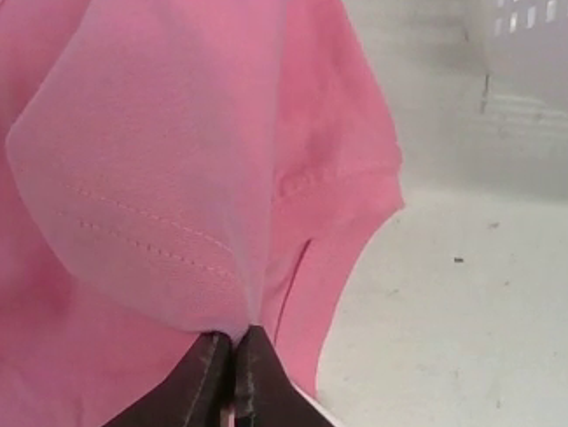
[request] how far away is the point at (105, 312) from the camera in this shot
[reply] 222 mm
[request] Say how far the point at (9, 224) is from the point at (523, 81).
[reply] 179 mm
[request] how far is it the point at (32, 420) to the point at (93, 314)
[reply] 48 mm
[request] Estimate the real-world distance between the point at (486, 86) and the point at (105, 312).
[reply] 175 mm
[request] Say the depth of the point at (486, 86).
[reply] 284 mm
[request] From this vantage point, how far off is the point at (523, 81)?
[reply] 243 mm
